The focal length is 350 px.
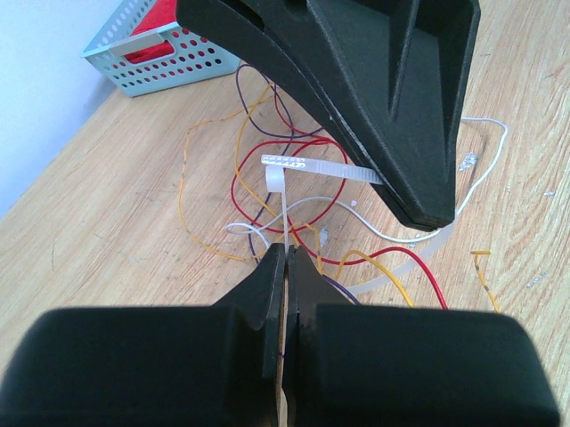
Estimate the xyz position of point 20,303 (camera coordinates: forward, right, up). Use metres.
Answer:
(0.353, -0.271, -0.091)

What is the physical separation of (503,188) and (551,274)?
0.062 metres

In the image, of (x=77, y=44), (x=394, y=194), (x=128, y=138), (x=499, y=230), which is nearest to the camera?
(x=394, y=194)

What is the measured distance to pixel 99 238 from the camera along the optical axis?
36.2cm

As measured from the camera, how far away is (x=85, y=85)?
0.570 m

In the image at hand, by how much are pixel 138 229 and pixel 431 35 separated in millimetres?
310

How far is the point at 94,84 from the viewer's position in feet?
1.904

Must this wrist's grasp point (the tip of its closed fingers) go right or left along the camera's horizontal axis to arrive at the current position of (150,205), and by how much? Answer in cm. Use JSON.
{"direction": "left", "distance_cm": 13.3}

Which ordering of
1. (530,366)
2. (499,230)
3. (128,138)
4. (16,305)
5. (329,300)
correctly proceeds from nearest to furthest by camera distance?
(530,366), (329,300), (499,230), (16,305), (128,138)

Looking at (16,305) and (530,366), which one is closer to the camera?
(530,366)

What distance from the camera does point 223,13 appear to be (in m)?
0.118

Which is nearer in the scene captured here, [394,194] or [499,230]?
[394,194]

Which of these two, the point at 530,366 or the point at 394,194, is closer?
the point at 530,366

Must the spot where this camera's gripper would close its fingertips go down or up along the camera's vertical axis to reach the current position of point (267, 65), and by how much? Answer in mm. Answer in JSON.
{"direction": "up", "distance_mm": 71}

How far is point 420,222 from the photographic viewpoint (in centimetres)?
10.8

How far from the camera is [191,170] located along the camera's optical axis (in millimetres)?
364

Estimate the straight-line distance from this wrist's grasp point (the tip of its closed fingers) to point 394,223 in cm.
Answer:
12.5

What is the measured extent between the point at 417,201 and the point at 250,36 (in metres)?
0.079

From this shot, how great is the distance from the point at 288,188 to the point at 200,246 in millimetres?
91

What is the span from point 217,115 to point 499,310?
0.333m

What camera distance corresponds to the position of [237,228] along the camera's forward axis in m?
0.296

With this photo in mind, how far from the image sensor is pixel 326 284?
0.098 m

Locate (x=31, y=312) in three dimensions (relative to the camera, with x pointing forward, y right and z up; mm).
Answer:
(338, -249, -97)

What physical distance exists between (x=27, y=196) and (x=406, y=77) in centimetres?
53.5

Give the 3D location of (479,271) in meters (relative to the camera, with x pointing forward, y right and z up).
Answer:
(0.204, 0.114, -0.034)

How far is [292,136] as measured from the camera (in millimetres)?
330

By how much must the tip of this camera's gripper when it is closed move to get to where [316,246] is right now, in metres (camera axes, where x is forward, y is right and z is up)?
(0.107, 0.029, -0.006)
